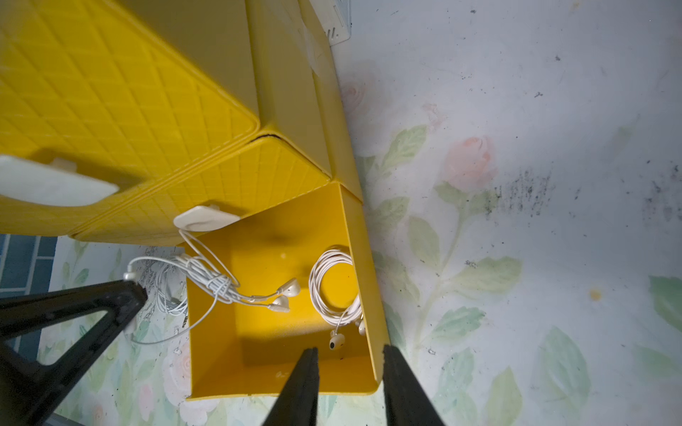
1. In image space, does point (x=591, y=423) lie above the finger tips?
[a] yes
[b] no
[b] no
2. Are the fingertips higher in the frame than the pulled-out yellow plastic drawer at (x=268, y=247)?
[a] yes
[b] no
[b] no
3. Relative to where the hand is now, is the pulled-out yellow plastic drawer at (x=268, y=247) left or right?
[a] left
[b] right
[a] left
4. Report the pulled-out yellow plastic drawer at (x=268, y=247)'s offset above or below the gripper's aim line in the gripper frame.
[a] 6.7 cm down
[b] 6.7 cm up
[a] 6.7 cm down
